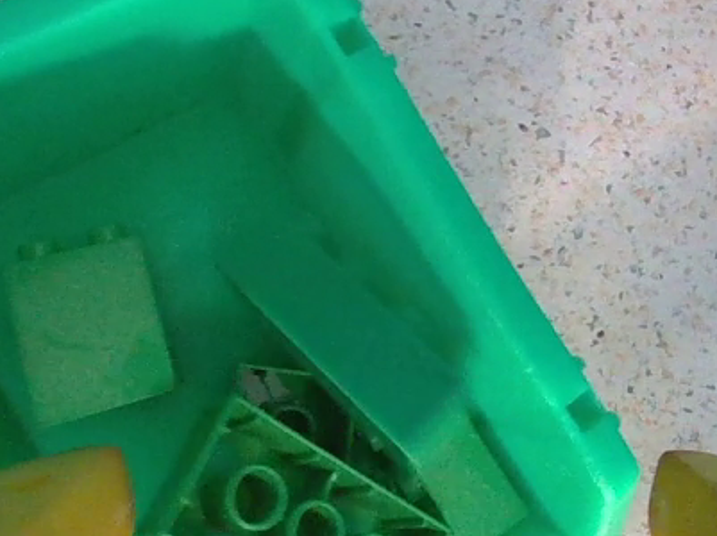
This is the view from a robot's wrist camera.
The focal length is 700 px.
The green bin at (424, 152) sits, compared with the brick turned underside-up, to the right in the photo.
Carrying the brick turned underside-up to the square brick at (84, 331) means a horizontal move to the left in the frame.
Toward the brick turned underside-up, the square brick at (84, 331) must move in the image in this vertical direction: down.
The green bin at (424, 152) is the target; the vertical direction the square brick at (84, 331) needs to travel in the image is up.
